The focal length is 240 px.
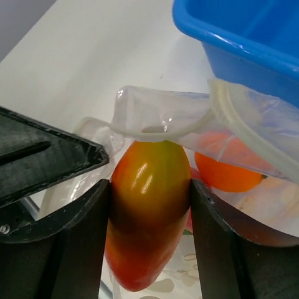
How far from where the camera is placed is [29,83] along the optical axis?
47.9cm

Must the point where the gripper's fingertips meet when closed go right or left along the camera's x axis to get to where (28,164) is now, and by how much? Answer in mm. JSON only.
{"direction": "left", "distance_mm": 70}

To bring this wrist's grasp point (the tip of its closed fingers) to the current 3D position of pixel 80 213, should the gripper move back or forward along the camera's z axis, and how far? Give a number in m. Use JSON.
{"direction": "back", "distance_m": 0.056}

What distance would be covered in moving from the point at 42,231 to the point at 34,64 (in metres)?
0.505

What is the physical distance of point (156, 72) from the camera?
1.277ft

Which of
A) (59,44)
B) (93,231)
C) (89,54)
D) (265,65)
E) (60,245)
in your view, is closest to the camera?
(60,245)

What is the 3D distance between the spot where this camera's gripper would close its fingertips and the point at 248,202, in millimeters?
174

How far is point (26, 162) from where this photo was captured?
141 mm

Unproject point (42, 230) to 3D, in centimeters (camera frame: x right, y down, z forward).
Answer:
(-3.3, 2.5, 7.6)

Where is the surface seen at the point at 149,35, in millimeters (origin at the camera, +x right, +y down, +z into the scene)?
(1, -198, 423)

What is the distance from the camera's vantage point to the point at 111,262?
0.148 metres

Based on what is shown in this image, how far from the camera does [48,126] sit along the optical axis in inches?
5.73

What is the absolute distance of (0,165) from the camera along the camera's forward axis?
0.136 meters

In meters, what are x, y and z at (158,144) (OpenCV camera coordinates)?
(0.005, -0.003, 0.137)

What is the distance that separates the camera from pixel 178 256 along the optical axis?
278 mm

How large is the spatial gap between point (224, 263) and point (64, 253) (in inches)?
2.02

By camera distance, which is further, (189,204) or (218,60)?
(218,60)

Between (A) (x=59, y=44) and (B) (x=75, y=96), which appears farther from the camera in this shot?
(A) (x=59, y=44)

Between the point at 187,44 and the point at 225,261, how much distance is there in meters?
0.376

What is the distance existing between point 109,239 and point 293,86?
21.0 centimetres

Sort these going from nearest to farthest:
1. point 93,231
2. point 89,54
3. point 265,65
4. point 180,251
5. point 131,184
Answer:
1. point 93,231
2. point 131,184
3. point 265,65
4. point 180,251
5. point 89,54

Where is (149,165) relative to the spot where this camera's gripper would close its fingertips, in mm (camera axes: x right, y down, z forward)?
(-1, -13, -20)

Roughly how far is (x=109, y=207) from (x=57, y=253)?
7.2cm

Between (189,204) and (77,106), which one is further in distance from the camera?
(77,106)

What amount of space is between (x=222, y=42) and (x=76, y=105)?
0.905 feet

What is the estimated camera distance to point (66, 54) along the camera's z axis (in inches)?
18.65

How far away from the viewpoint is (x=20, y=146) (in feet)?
0.460
